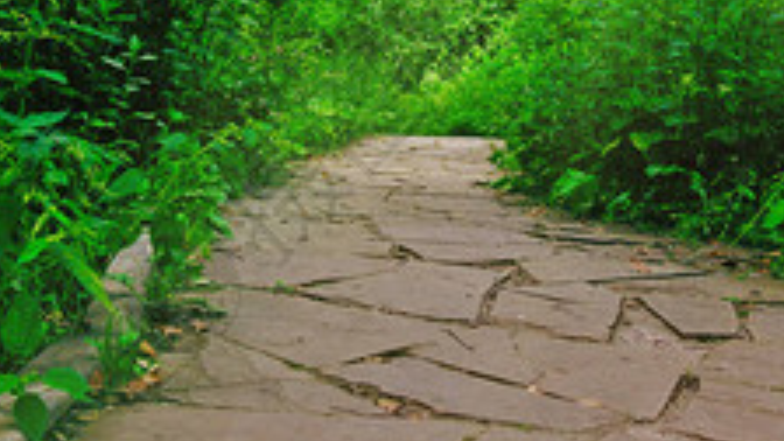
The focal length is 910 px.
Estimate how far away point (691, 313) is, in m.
3.262
